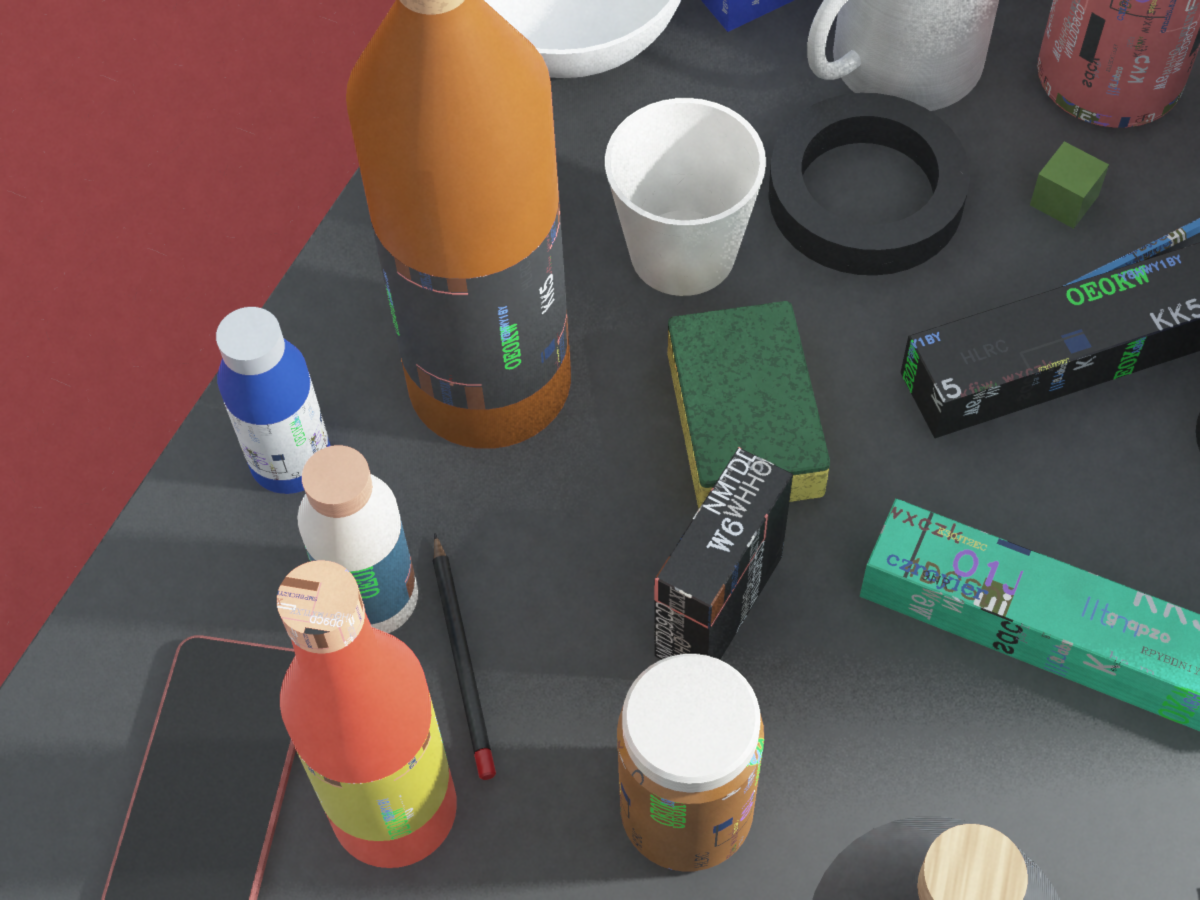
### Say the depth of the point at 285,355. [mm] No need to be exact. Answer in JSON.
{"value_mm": 893}

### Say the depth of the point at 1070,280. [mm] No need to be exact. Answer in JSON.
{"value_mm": 1025}

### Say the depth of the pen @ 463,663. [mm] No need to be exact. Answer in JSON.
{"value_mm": 911}

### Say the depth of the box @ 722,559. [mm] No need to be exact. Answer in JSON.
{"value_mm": 847}

